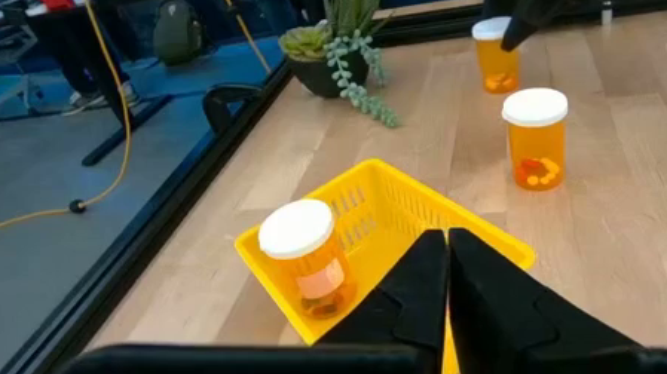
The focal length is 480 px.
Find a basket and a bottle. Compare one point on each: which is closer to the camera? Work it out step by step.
Basket: pixel (366, 204), depth ≈ 34.9 cm
Bottle: pixel (299, 254), depth ≈ 27.0 cm
Depths: 27.0 < 34.9
Closer: bottle
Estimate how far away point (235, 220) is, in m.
0.417
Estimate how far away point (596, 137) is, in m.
0.407
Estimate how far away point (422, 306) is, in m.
0.070
